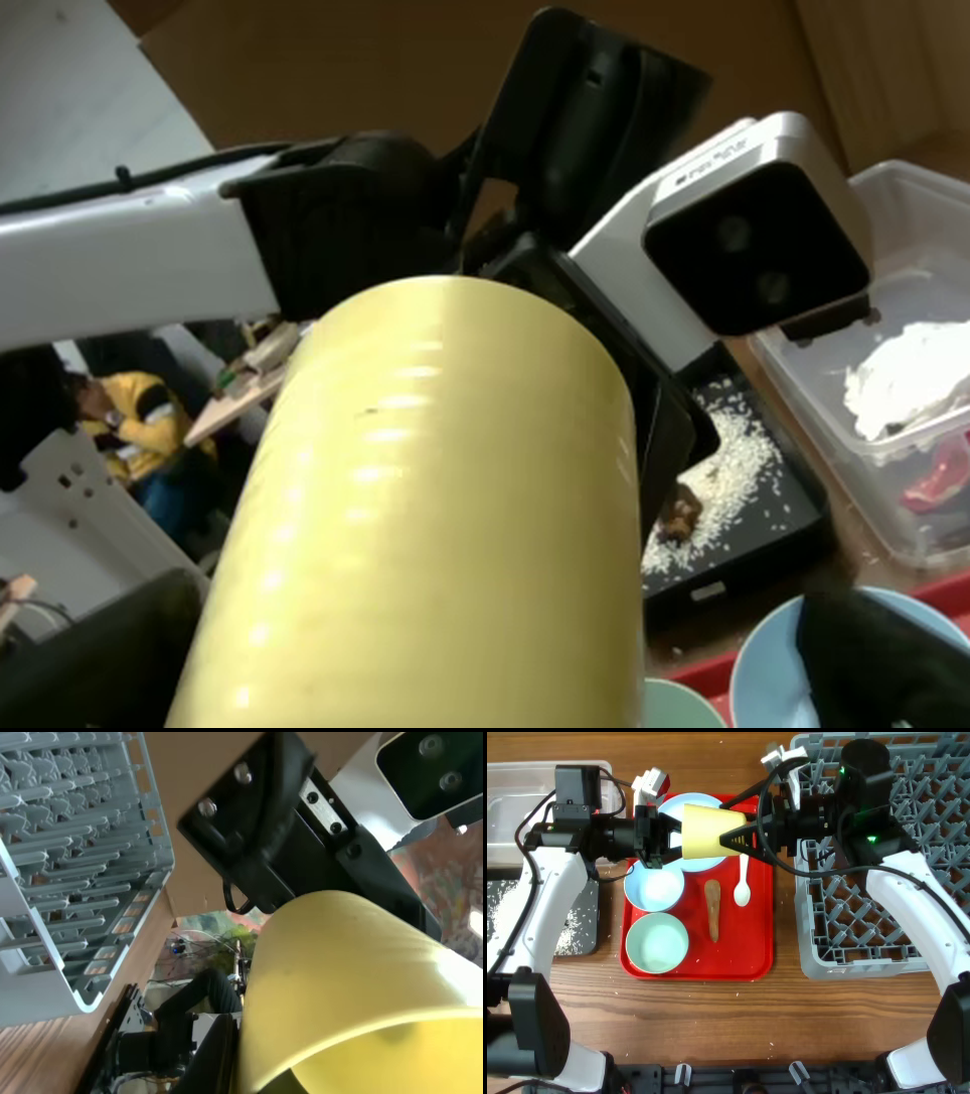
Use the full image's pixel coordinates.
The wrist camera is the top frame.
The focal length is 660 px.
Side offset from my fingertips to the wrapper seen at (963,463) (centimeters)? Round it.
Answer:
Right 26cm
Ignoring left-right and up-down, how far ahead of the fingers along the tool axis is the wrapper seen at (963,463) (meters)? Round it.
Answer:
About 0.24m
